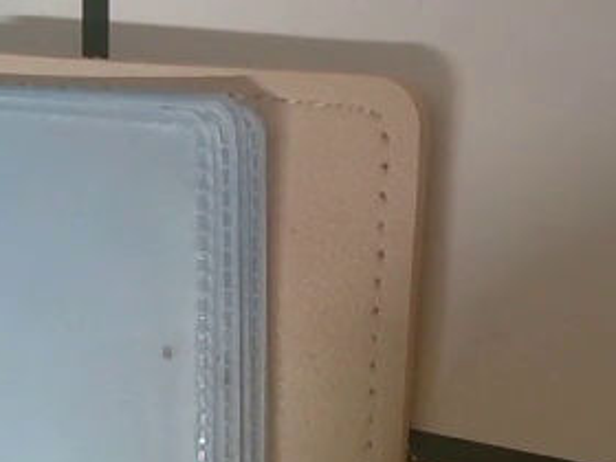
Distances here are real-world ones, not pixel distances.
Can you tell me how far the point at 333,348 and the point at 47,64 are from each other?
5.0 centimetres

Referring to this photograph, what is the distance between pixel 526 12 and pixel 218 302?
4.2 cm

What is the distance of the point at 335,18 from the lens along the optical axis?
0.09m

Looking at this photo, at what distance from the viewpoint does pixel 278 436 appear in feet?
0.30

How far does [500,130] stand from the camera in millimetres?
83

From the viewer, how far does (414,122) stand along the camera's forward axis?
0.276ft

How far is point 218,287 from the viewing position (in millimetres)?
90

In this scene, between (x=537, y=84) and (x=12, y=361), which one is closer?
(x=537, y=84)

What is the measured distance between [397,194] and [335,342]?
0.02m

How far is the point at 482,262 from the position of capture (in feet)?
0.28

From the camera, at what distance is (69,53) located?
106 millimetres

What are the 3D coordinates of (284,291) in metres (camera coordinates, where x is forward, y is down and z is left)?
(0.089, 0.006, 0.002)

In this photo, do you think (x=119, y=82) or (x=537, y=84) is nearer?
(x=537, y=84)

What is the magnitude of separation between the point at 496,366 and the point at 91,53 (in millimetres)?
59

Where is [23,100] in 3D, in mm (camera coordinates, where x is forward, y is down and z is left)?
(98, -14, 31)

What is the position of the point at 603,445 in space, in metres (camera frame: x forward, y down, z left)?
(0.083, 0.021, -0.029)

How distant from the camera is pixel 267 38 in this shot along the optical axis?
0.307ft

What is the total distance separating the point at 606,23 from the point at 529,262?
24 millimetres

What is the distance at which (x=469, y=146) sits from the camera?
0.08 meters
